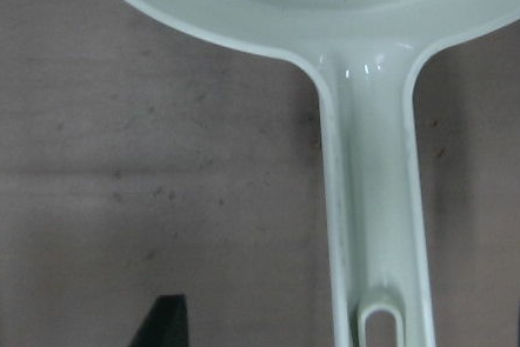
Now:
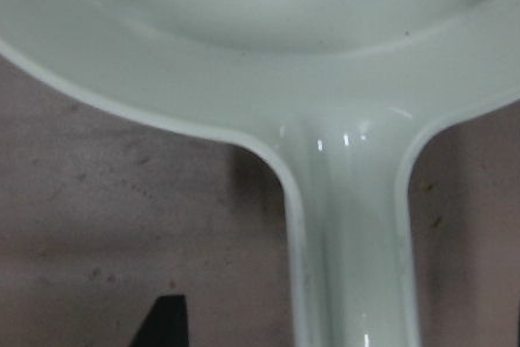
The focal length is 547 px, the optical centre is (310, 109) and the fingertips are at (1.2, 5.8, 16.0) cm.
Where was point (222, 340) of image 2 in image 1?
[261, 250]
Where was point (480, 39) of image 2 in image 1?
out of view
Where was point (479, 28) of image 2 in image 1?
out of view
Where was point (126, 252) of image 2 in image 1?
[184, 173]
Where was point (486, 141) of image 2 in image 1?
[482, 85]
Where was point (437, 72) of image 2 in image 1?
[438, 18]
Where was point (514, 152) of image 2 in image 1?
[507, 94]
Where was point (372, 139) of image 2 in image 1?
[385, 63]
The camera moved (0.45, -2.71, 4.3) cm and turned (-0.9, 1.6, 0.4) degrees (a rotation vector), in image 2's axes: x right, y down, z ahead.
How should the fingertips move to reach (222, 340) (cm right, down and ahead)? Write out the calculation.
Same point in image 1: (261, 250)
Lens distortion: small
Without the rotation = (261, 250) rotated by (0.9, -1.6, -0.4) degrees = (247, 242)
Parallax in y = 242 - 340 = -98 px
Pixels from centre = 242 - 109 = 133 px
Depth = (focal length × move down - pixels from centre × move ahead) / parallax = (547 × (-2.71) - 133 × 4.3) / (-98) = (-1482.37 - 571.9) / (-98) = -2054.27 / (-98) = 21.0 cm
Right of the camera = (x - centre x) × depth / focal length = (222 - 310) × 21.0 / 547 = -3.4 cm
Down from the camera = (y - centre y) × depth / focal length = (340 - 109) × 21.0 / 547 = 8.9 cm
From the fingertips = (right, down, depth) - fingertips = (-3.4, 8.9, 21.0) - (1.2, 5.8, 16.0) = (-4.6, 3.1, 5.0) cm
Would closing now pinch that exact spot? no
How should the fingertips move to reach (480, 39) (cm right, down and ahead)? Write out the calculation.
Same point in image 1: out of view, so can't triangulate
Depth by eye ≈ 17.3 cm
Right of the camera = (x - centre x) × depth / focal length = (480 - 310) × 17.3 / 547 = 5.4 cm
Down from the camera = (y - centre y) × depth / focal length = (39 - 109) × 17.3 / 547 = -2.2 cm
From the fingertips = (right, down, depth) - fingertips = (5.4, -2.2, 17.3) - (1.2, 5.8, 16.0) = (4.2, -8.0, 1.3) cm
Would closing now pinch that exact spot? no
